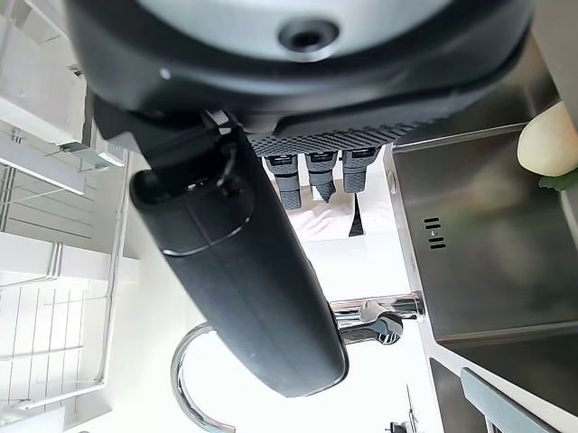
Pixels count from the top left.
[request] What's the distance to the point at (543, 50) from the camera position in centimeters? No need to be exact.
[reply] About 11 cm.
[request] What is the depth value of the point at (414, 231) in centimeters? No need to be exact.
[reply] Looks like 39 cm.
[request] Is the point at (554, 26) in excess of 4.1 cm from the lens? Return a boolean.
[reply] true
